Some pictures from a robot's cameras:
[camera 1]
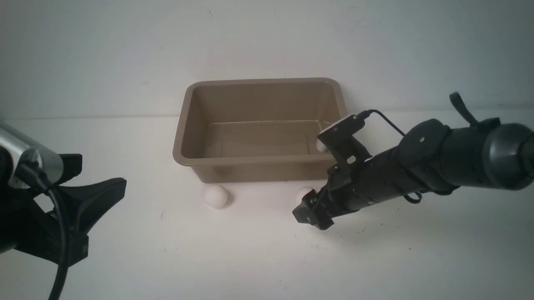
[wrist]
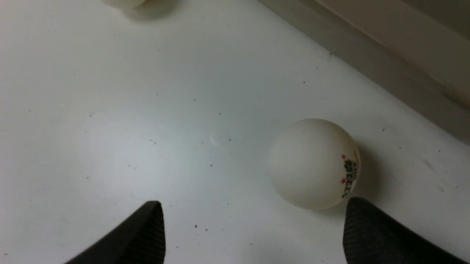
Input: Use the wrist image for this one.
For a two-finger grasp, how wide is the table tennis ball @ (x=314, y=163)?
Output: 1.6 inches.
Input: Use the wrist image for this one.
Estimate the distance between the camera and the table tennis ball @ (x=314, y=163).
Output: 5.4 inches.
